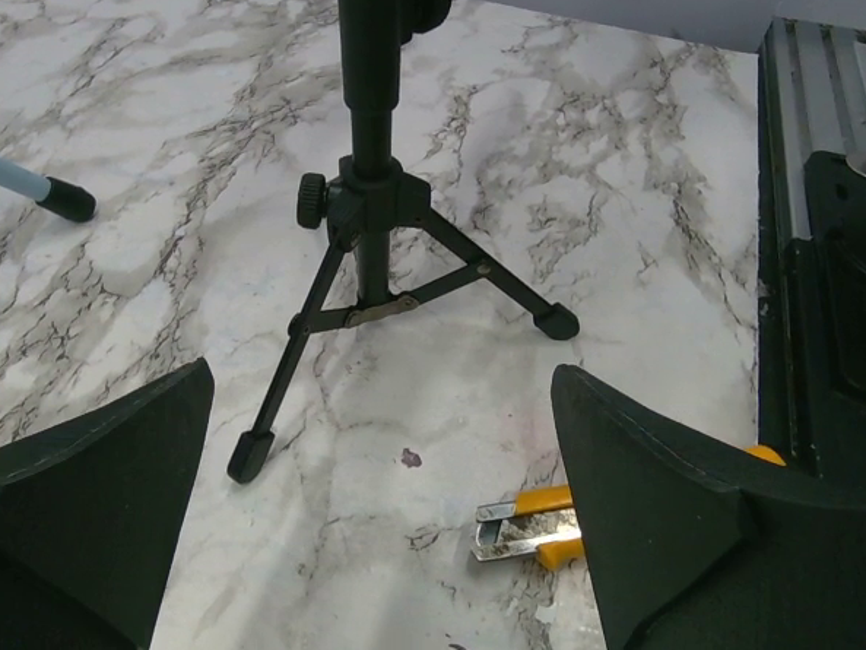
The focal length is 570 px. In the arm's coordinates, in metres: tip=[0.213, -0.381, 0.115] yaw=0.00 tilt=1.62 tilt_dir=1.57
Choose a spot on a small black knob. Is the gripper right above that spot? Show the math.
Small black knob: at (311, 193)
Spot straight below the gripper: (385, 528)
Offset right in the image ≈ -0.029 m
Offset up in the image ≈ 0.093 m
Image right, in the arm's axes = (cos(yaw), sin(yaw)) = (cos(0.00), sin(0.00)) = (1.000, 0.000)
Image up, in the arm's axes = (-sin(yaw), cos(yaw)) = (0.000, 1.000)
Move = offset right · image right + offset up · image up = -0.029 · (1.000, 0.000) + 0.093 · (0.000, 1.000) = (-0.029, 0.093) m
New position = tip + move = (0.213, -0.381) + (-0.029, 0.093) = (0.184, -0.288) m
Distance to move = √((-0.029)² + 0.093²) = 0.097 m
Lined up (within 0.02 m)? 0.097 ≥ 0.02, so no
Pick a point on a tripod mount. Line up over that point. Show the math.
Tripod mount: at (393, 0)
Spot straight below the gripper: (385, 528)
Offset right in the image ≈ 0.003 m
Offset up in the image ≈ 0.087 m
Image right, in the arm's axes = (cos(yaw), sin(yaw)) = (cos(0.00), sin(0.00)) = (1.000, 0.000)
Image up, in the arm's axes = (-sin(yaw), cos(yaw)) = (0.000, 1.000)
Move = offset right · image right + offset up · image up = 0.003 · (1.000, 0.000) + 0.087 · (0.000, 1.000) = (0.003, 0.087) m
New position = tip + move = (0.213, -0.381) + (0.003, 0.087) = (0.216, -0.294) m
Distance to move = √(0.003² + 0.087²) = 0.087 m
Already lined up (within 0.02 m)? 0.087 ≥ 0.02, so no
